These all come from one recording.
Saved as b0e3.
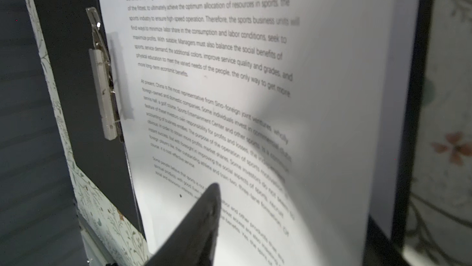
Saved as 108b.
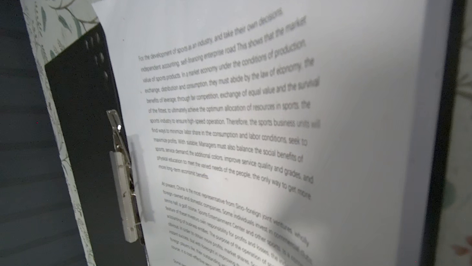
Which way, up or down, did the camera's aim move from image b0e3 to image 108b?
Up.

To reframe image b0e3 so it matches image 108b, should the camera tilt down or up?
Up.

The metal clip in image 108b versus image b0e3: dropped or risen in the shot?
Dropped.

